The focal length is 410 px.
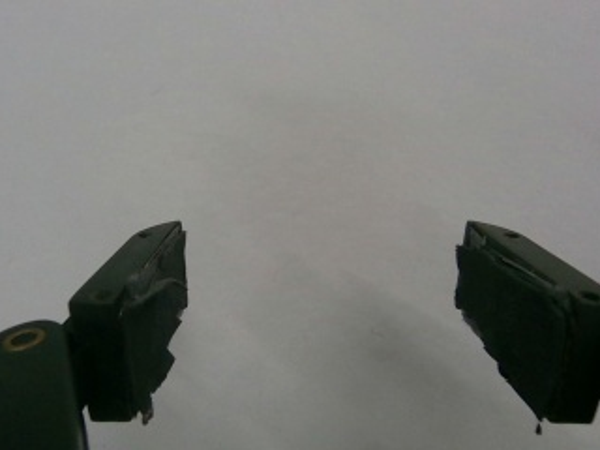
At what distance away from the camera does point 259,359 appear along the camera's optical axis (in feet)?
0.405

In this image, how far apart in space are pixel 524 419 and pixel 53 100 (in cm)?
20.1

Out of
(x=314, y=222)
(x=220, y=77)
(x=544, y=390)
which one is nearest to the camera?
(x=544, y=390)

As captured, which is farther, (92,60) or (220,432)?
(92,60)

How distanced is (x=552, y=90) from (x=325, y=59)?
0.326ft

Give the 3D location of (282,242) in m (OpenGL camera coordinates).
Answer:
(-0.006, -0.006, -0.140)

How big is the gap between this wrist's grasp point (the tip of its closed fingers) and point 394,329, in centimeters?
3.9

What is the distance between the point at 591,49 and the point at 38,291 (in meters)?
0.250

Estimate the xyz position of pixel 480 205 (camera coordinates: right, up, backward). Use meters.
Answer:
(0.067, 0.007, -0.152)

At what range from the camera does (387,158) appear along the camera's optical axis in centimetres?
15.8

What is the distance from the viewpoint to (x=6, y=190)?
0.142 metres

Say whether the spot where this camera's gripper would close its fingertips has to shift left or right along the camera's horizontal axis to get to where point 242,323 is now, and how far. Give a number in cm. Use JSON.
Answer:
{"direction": "left", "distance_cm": 2.3}

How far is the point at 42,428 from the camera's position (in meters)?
0.048

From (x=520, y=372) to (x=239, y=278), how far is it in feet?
0.275

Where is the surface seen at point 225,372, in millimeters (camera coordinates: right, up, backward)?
(-22, -44, -121)

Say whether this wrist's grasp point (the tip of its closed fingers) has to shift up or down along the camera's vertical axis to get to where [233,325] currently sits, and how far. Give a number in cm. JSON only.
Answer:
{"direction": "down", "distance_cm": 2.3}

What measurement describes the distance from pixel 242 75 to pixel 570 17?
16.3 cm

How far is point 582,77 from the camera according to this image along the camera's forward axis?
0.184 m

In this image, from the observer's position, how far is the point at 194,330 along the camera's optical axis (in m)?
0.126

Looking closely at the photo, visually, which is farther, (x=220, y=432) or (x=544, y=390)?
(x=220, y=432)

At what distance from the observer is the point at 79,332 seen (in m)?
0.065

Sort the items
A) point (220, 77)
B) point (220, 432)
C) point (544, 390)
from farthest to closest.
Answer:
point (220, 77) > point (220, 432) > point (544, 390)

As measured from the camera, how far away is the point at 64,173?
0.146 meters

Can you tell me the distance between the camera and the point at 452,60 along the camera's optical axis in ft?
0.599

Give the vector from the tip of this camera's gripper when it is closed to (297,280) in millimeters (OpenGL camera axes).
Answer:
(-6, -10, -22)
